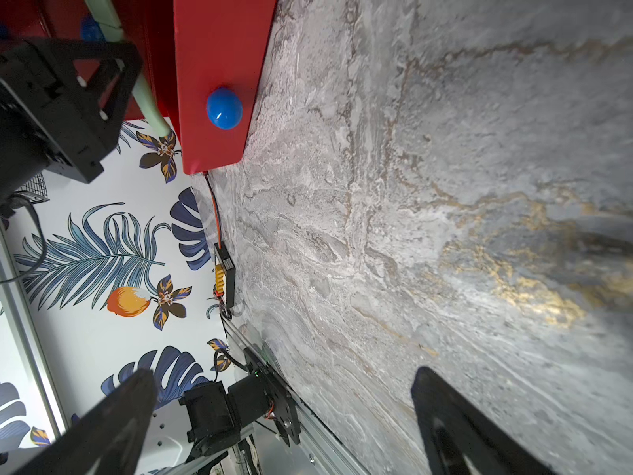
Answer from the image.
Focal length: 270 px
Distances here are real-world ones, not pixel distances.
> How far is it from pixel (71, 306) over to pixel (499, 392)? Reply in plain English.
Somewhere around 29.0 inches.
> How far is it from pixel (144, 98) over to pixel (538, 107)? Reply in plain English.
Somewhere around 10.8 inches.
> How far is it from pixel (497, 325) over to pixel (221, 83)? Reply in plain English.
Somewhere around 8.9 inches.
> Depth estimate for pixel (144, 98), please. Reply in plain English.
That's 8.8 inches.
> Which of these is closer to the viewer: pixel (134, 392) or pixel (221, 83)? Reply in plain English.
It looks like pixel (134, 392) is nearer.
> How far into the scene is pixel (499, 392), counting from the camera? Reply in plain English.
5.3 inches.
> Give the depth of pixel (538, 107) relative to the camera. Reply in plain English.
About 3.8 inches from the camera.
> How far off is pixel (497, 325) from whoever took this picture? Reply in plain English.
The depth is 5.0 inches.
